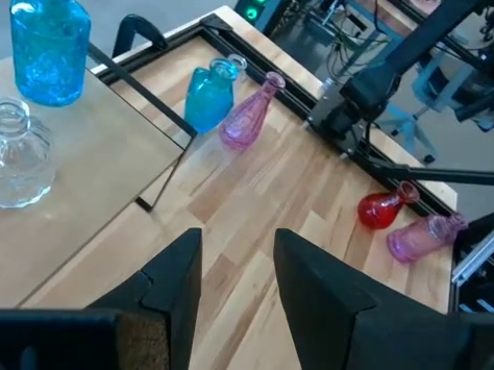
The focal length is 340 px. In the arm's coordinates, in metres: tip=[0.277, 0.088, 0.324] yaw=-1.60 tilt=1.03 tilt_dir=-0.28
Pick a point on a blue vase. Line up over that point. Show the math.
Blue vase: at (49, 17)
Going straight down, the gripper lands at: (130, 350)
Offset right in the picture: about -0.120 m
Offset up in the picture: about 0.224 m
Picture right, in the arm's axes = (cos(yaw), sin(yaw)) = (cos(-1.60), sin(-1.60)) = (-0.029, -1.000)
Picture up, in the arm's axes = (-sin(yaw), cos(yaw)) = (1.000, -0.029)
Move = offset right * picture right + offset up * picture up = -0.120 * (-0.029, -1.000) + 0.224 * (1.000, -0.029) = (0.227, 0.114) m
New position = tip + move = (0.277, 0.088) + (0.227, 0.114) = (0.504, 0.202) m
Distance to move = sqrt(0.227^2 + 0.114^2) = 0.254 m
Already lined up (within 0.02 m)? 0.254 >= 0.02, so no
